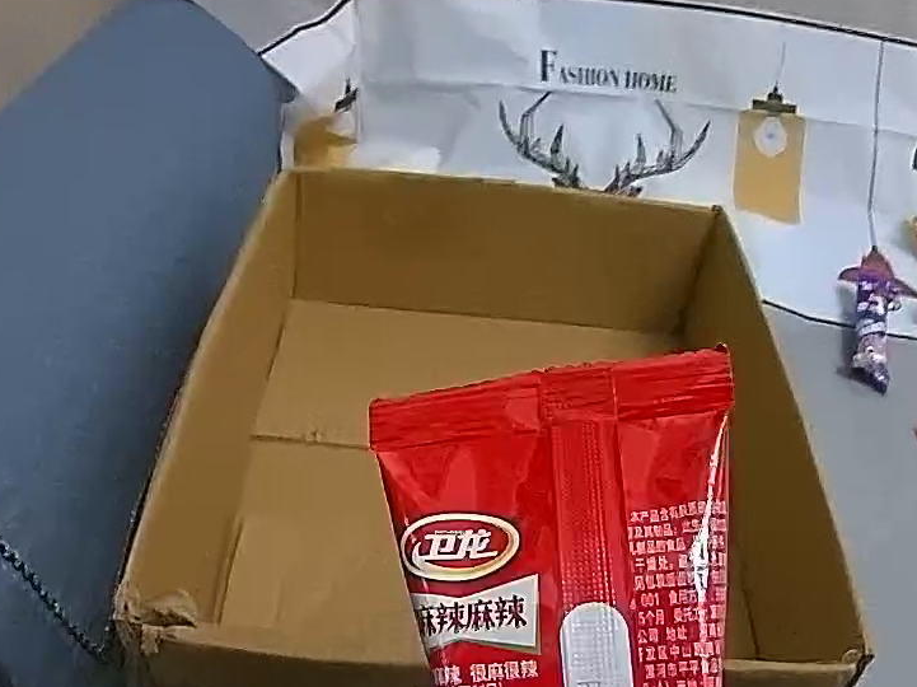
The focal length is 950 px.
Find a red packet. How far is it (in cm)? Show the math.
Pixel: (576, 654)
Edge pixels: (432, 677), (722, 660)
Apparent size = √((722 − 432)² + (677 − 660)²) = 290 px
True size ≈ 4.1 cm
Distance from the camera = focal length × true size ÷ apparent size = 950 × 4.1 ÷ 290 = 13.4 cm
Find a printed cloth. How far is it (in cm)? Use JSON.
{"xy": [869, 107], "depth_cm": 79.3}
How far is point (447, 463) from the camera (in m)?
0.131
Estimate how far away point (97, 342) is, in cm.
41.6
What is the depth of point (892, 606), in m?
0.550
